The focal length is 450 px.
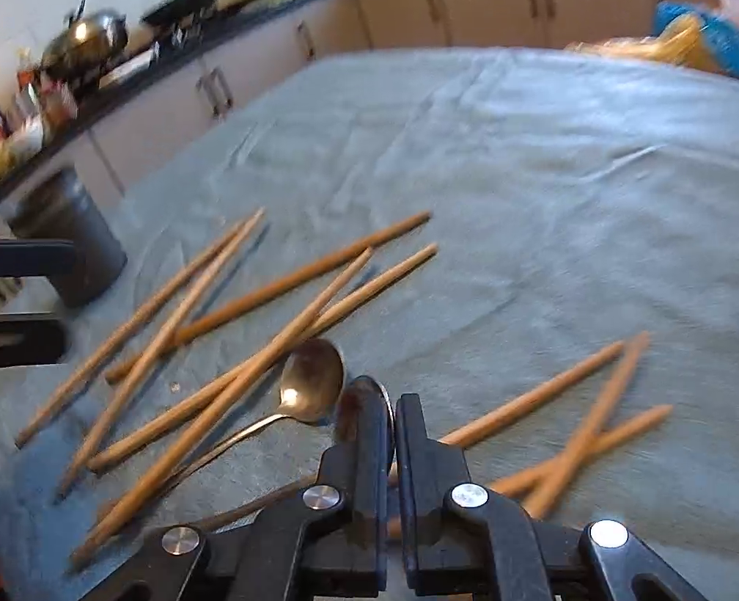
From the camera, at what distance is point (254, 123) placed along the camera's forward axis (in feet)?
1.643

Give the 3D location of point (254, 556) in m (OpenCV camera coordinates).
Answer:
(-0.019, 0.041, 0.062)

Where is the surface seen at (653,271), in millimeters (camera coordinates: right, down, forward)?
(149, -15, 203)

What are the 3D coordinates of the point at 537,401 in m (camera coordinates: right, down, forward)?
(0.069, 0.042, 0.174)

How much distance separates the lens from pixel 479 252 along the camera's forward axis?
0.812 ft

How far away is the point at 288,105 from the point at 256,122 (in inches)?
1.83

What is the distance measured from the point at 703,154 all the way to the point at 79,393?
47.2 cm

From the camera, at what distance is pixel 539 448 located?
161mm

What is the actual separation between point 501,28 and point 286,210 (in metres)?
1.340

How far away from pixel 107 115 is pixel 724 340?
120.7cm

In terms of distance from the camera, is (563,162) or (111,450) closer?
(111,450)

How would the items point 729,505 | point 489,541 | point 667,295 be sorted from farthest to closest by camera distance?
point 667,295 > point 729,505 > point 489,541

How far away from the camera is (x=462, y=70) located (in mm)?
460

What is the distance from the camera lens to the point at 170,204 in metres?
0.408

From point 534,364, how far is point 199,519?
0.165m

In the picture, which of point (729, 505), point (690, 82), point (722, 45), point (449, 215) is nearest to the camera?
point (729, 505)

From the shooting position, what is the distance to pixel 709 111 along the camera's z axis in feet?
0.963

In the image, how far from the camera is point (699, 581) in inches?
3.98

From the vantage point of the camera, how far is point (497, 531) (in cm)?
6.6

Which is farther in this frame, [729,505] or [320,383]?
[320,383]

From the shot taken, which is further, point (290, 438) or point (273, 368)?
point (273, 368)

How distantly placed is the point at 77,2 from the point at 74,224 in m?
1.479

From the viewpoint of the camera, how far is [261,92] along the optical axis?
127.8cm
